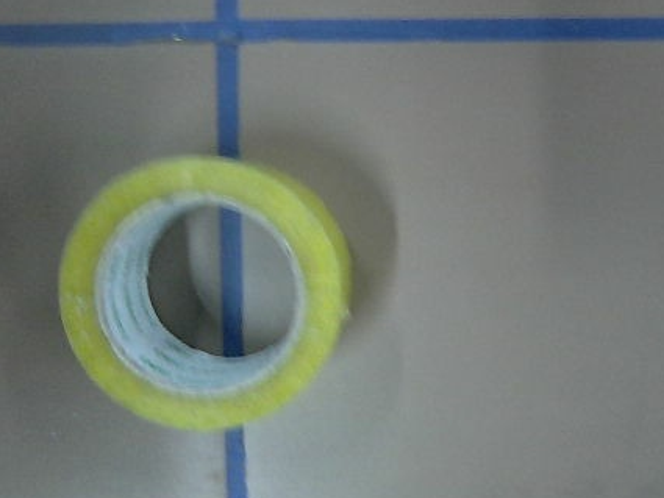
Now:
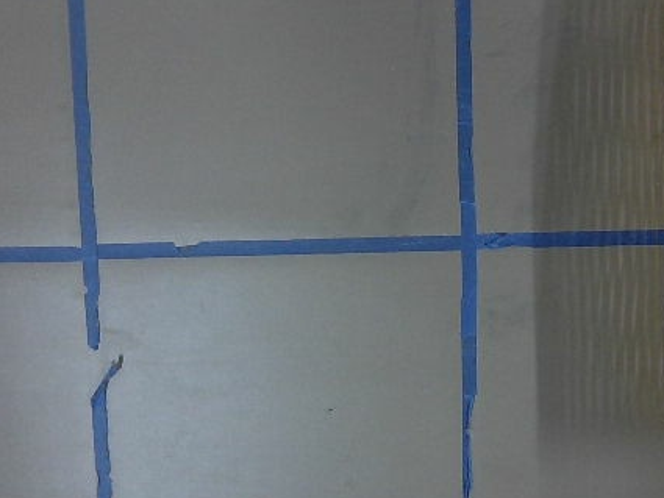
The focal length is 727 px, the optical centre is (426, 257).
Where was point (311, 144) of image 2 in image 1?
[540, 398]
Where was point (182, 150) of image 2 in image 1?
[365, 404]
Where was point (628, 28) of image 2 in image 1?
out of view
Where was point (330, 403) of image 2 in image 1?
out of view
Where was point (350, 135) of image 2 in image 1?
[593, 387]
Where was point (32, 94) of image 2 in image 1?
[163, 327]
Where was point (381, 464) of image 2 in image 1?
out of view
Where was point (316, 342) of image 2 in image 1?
out of view
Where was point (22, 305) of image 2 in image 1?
out of view
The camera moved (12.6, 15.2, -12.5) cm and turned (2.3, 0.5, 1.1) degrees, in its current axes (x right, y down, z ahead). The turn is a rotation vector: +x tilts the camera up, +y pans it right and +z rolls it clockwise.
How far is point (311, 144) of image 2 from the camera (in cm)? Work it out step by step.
Match in image 1: (540, 398)
Lens distortion: small
Without the rotation = (540, 398) rotated by (-2.3, -0.5, -1.1) degrees = (537, 426)
Disparity in y = 426 - 144 = 282 px
Pixels from centre = 426 - 257 = 169 px
Depth = (focal length * move down - pixels from centre * move ahead) / disparity = (727 * 15.2 - 169 * (-12.5)) / 282 = (11050.4 - (-2112.5)) / 282 = 13162.9 / 282 = 46.7 cm
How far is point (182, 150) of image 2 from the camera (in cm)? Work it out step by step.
Match in image 1: (365, 404)
Lens distortion: small
Without the rotation = (365, 404) rotated by (-2.3, -0.5, -1.1) degrees = (361, 436)
Disparity in y = 436 - 150 = 286 px
Pixels from centre = 436 - 257 = 179 px
Depth = (focal length * move down - pixels from centre * move ahead) / disparity = (727 * 15.2 - 179 * (-12.5)) / 286 = (11050.4 - (-2237.5)) / 286 = 13287.9 / 286 = 46.5 cm
